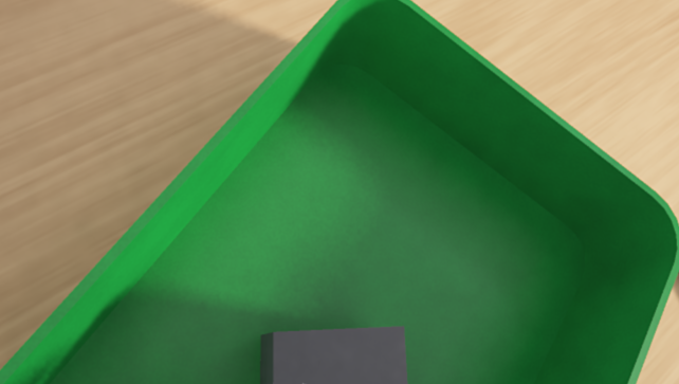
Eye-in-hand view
Camera-to-cube at 334,376 range?
1: 24 centimetres 2: 41 centimetres 3: 71 centimetres 4: 14 centimetres
Answer: 4
Quick one: depth of the spot at 15,61?
1: 33 centimetres 2: 62 centimetres 3: 18 centimetres 4: 114 centimetres
Answer: 3
Please tell me the depth of the tray at 369,235 as seen from the camera.
1: 38 centimetres 2: 19 centimetres 3: 76 centimetres
Answer: 2
Does the spot at 91,115 sit beyond the 10 centimetres mark from the camera?
1: Yes 2: No
Answer: 1
how far apart the spot at 581,169 and the tray at 369,235
1: 7 centimetres 2: 5 centimetres 3: 11 centimetres 4: 3 centimetres
Answer: 1
